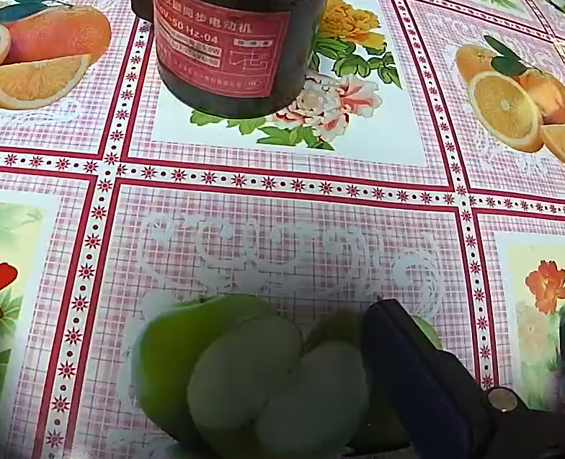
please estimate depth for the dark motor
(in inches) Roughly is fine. about 4 inches
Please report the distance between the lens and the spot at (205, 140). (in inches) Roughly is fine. about 6 inches
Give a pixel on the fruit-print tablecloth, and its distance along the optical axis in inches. (267, 210), 5 inches
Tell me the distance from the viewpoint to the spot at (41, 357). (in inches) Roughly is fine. about 4 inches
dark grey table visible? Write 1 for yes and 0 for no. 0
